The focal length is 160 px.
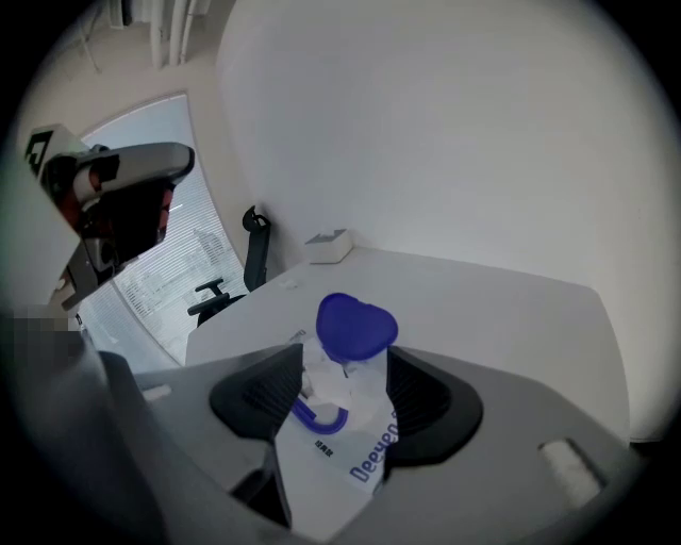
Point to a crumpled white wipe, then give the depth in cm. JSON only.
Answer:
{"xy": [325, 374], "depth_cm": 14.1}

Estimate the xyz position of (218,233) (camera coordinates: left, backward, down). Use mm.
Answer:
(1084, -1171, -321)

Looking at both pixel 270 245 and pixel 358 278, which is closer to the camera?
pixel 358 278

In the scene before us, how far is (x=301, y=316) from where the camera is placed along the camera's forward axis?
317 millimetres

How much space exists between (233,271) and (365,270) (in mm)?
1382

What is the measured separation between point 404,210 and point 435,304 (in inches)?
9.35

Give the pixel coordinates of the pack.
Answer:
(352, 459)

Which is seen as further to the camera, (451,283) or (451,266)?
(451,266)

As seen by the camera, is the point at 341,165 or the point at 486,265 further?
the point at 341,165

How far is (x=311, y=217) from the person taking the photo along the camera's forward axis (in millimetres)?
660

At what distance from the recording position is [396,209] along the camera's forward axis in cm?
38.1

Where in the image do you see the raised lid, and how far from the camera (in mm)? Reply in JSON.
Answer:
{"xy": [354, 325], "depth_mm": 188}

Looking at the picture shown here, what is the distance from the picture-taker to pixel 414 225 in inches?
14.64

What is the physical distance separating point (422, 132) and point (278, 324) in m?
0.487

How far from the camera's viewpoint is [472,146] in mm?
194

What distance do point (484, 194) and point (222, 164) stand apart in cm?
154.7

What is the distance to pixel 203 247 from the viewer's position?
113.4 centimetres

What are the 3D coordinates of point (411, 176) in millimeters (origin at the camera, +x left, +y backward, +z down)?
(-149, -308, -208)

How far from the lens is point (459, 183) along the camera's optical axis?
24.9 centimetres

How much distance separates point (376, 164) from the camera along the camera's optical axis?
34.8 cm
